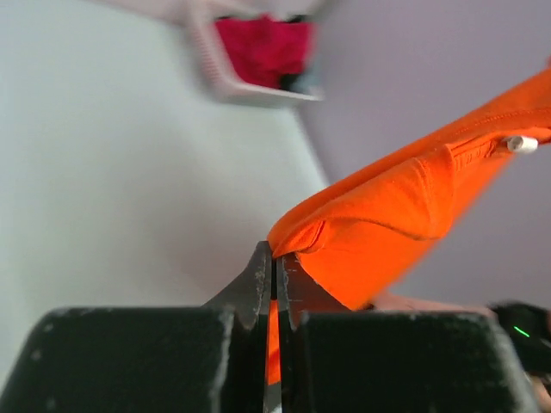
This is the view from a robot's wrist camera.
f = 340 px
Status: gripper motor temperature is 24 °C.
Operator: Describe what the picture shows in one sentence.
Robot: A dark gripper is pinching a piece of bright orange fabric above a pale surface, with a white basket holding dark pink or red cloth in the background.
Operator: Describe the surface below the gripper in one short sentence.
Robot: It is a plain, smooth, pale surface.
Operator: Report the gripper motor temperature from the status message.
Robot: 24 °C
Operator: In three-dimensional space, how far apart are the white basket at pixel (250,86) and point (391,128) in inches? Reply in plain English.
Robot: About 15.8 in.
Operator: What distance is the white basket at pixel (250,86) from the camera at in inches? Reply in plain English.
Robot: I'd say 29.3 in.
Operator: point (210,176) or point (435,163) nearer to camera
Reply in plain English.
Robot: Pretty sure it's point (435,163).
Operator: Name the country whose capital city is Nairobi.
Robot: Nairobi is the capital of Kenya.
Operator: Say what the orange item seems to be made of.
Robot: Woven or knitted fabric
